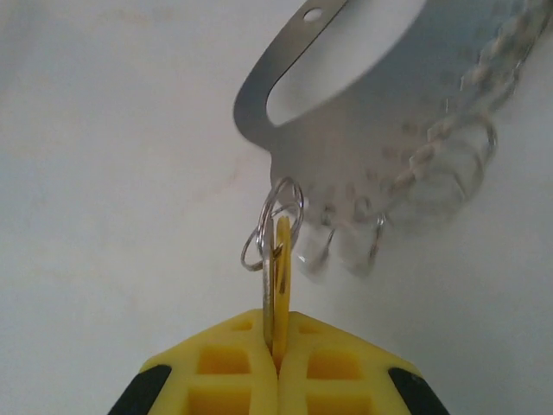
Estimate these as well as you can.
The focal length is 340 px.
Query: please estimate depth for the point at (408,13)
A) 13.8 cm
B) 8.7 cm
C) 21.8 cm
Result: A
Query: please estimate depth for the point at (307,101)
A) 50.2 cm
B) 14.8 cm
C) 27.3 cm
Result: B
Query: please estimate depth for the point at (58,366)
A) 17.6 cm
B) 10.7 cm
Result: A
